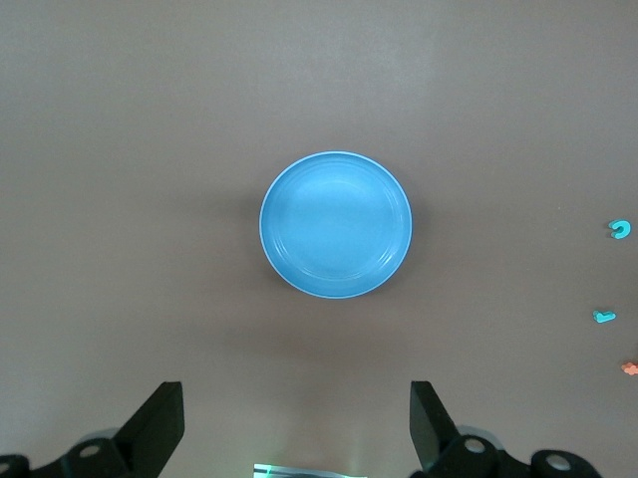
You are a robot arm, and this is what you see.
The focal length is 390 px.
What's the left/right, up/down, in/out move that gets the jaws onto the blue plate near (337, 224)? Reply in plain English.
30 mm to the right, 56 mm up and 361 mm forward to reach the blue plate near (337, 224).
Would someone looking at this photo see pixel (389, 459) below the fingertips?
Yes.
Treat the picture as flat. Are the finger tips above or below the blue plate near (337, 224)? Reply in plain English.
The finger tips appear below the blue plate near (337, 224) in the picture.
